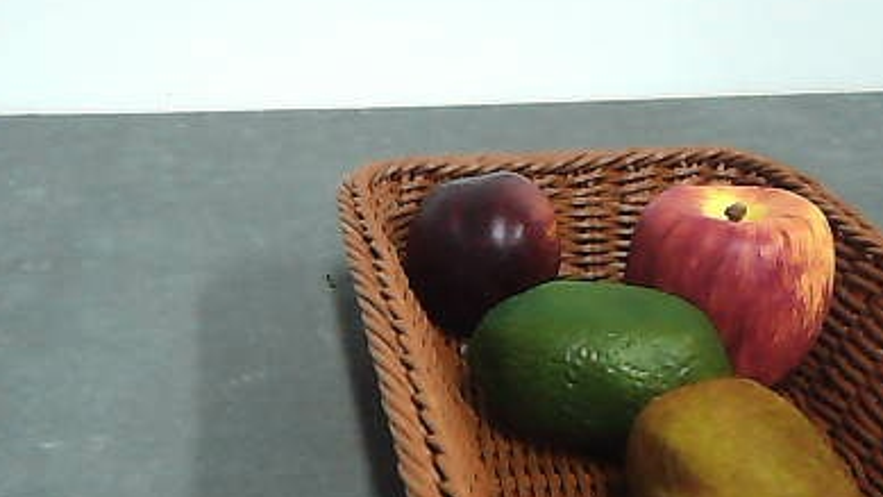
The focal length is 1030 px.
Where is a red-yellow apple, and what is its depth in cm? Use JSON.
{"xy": [736, 268], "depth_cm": 34.1}
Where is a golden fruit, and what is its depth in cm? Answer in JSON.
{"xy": [741, 495], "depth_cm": 26.1}
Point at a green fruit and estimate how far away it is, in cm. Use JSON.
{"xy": [591, 355], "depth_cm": 31.5}
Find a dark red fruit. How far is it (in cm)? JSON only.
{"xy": [480, 243], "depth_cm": 38.1}
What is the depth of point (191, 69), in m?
0.687
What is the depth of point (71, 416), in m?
0.381
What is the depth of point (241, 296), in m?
0.467
